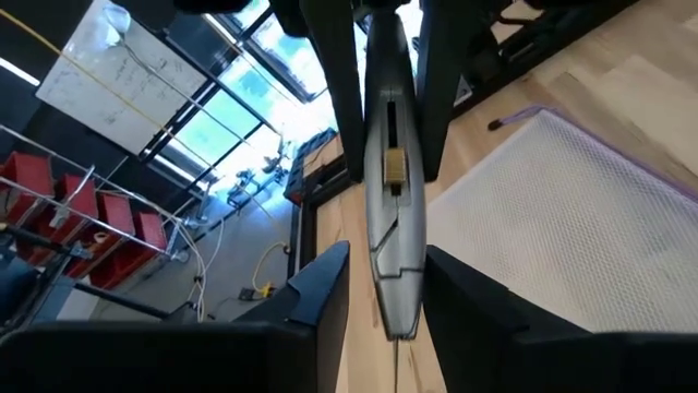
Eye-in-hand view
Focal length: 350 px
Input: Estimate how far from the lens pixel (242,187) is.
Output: 354.8 cm.
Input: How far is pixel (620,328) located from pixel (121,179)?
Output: 405.4 cm.
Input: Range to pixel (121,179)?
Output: 346.0 cm.
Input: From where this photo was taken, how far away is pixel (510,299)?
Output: 6.9 cm.
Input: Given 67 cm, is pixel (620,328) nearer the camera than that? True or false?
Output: True.
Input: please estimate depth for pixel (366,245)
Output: 51.9 cm.
